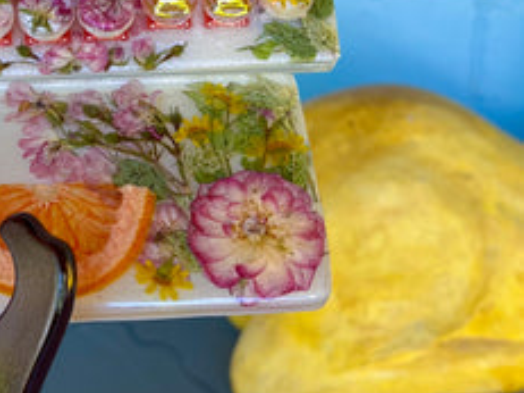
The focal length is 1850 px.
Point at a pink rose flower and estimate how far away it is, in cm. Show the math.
Pixel: (257, 235)
Edge pixels: (193, 203), (316, 266)
Apparent span = √((316 − 193)² + (266 − 203)²) = 138 px
True span ≈ 4.5 cm
Distance = focal length × true span / apparent span = 1850 × 4.5 / 138 = 60.3 cm
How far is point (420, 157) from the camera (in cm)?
74.7
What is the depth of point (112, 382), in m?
0.808
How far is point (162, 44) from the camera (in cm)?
61.6
